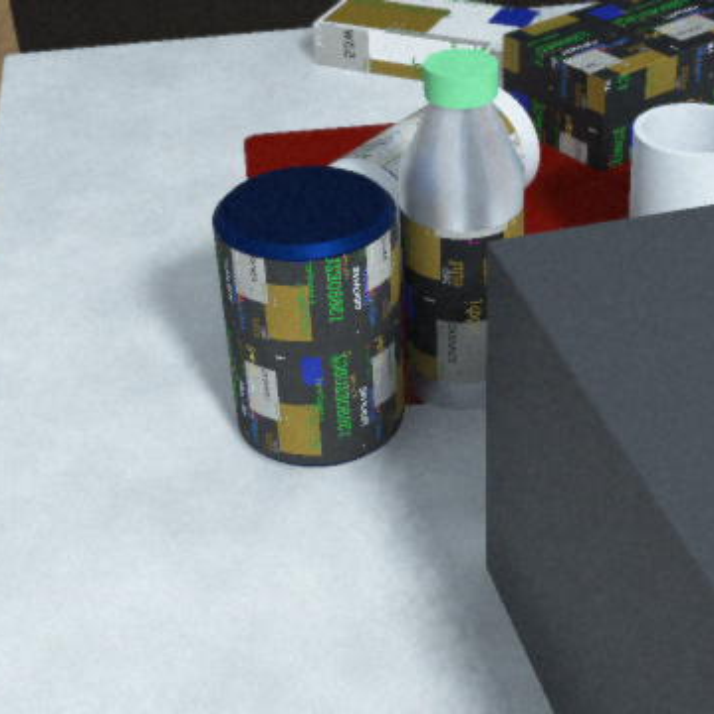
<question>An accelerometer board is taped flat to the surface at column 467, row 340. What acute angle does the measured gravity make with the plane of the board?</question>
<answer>0 deg.</answer>
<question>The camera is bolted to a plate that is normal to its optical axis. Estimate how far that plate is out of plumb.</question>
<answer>35 deg.</answer>
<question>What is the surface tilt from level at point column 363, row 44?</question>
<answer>90 deg.</answer>
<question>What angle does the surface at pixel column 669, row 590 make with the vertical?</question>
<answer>0 deg.</answer>
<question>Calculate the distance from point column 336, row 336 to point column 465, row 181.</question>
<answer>3.2 inches.</answer>
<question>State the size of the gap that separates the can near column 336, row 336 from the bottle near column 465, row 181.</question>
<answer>0.3 inches.</answer>
